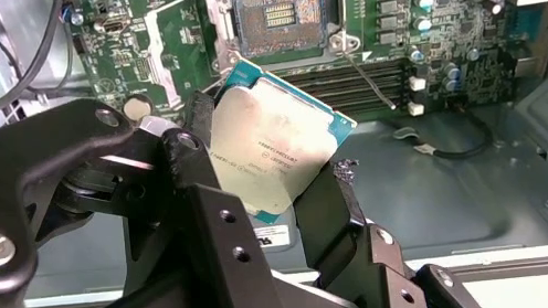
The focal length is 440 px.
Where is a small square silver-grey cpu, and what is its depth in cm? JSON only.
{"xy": [267, 163], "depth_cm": 14.9}
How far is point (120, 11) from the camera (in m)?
0.289
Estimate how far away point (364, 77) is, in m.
0.311
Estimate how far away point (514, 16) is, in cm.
28.1
